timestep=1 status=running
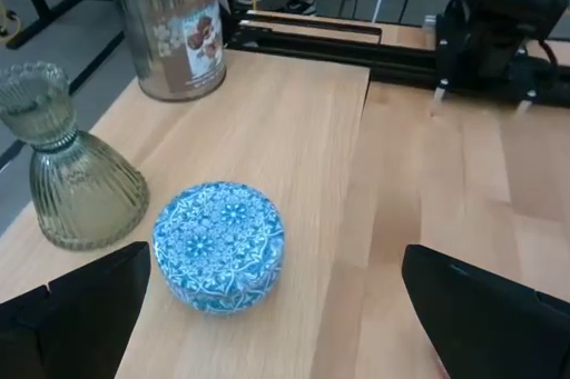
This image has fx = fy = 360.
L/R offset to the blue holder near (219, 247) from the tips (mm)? left by 20
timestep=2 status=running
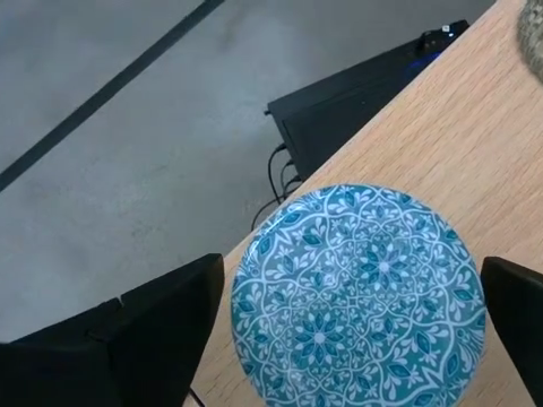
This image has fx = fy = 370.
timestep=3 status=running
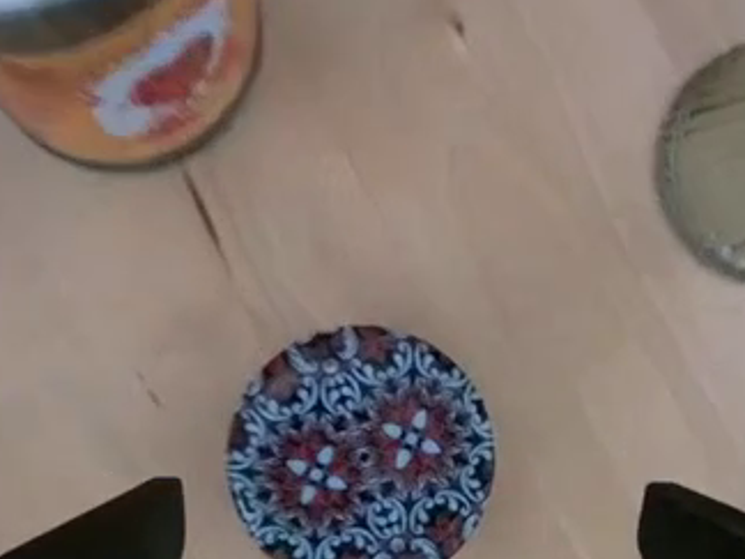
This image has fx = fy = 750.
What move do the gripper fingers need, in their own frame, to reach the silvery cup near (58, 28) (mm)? left by 58 / up by 69 / forward by 41
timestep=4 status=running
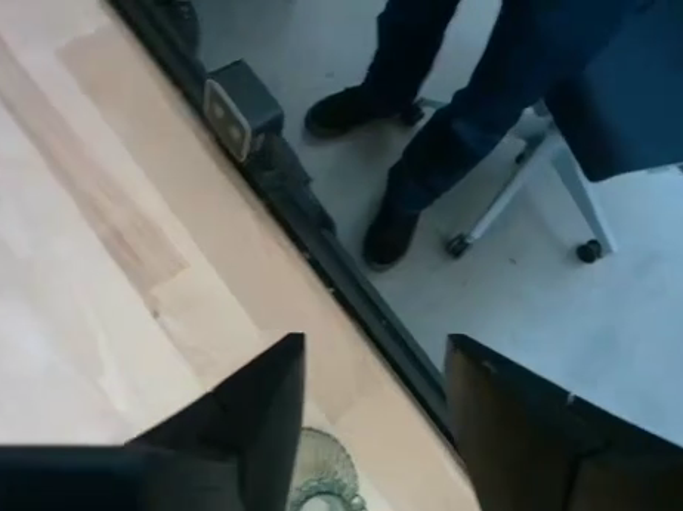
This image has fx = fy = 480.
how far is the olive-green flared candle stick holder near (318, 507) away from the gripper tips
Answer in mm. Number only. 214
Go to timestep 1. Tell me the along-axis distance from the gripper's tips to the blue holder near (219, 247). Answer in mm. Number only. 49
